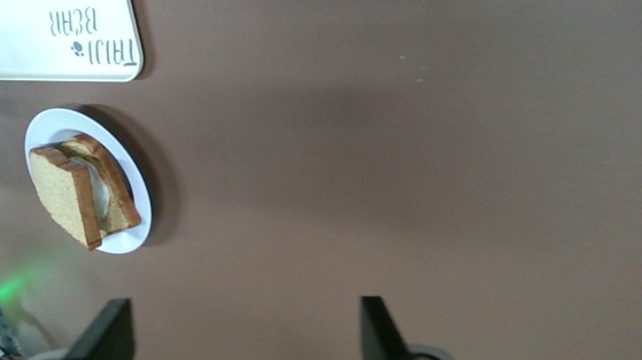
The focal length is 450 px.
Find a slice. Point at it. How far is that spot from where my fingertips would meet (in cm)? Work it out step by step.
Where the fingertips would meet: pixel (247, 308), depth: about 16.4 cm
Slice: pixel (61, 179), depth: about 54.9 cm
Forward = object depth - fingertip depth = 54.9 - 16.4 = 38.5 cm
Right of the fingertips: about -25.7 cm
Down from the fingertips: about -2.0 cm
Total distance = sqrt(forward^2 + right^2 + down^2) = sqrt(38.5^2 + (-25.7)^2 + (-2.0)^2) = 46.3 cm
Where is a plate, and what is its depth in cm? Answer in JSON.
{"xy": [56, 125], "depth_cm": 57.6}
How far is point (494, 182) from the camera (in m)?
0.39
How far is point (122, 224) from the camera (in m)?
0.57
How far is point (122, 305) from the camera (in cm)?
14.5
